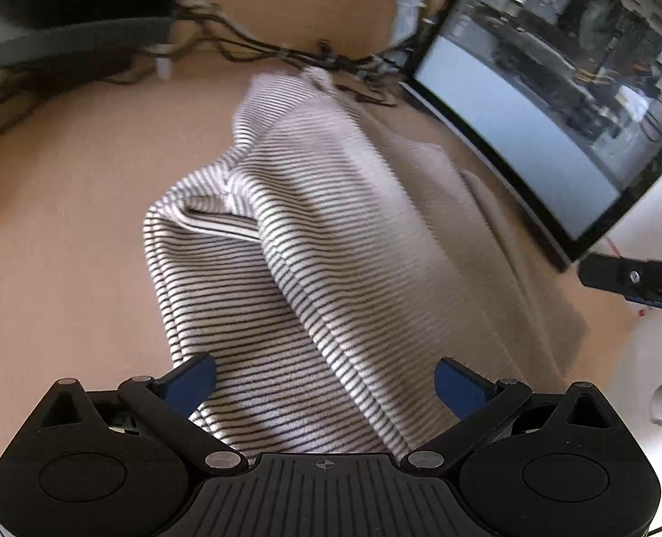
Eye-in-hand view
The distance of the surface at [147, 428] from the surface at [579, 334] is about 38cm.
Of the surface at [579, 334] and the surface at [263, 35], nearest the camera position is the surface at [579, 334].
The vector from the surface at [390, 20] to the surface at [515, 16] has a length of 20cm.
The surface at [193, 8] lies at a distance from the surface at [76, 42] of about 21cm.
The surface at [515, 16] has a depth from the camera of 28cm.
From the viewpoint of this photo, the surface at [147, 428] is 7cm away.
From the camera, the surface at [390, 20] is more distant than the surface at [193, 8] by 15cm.
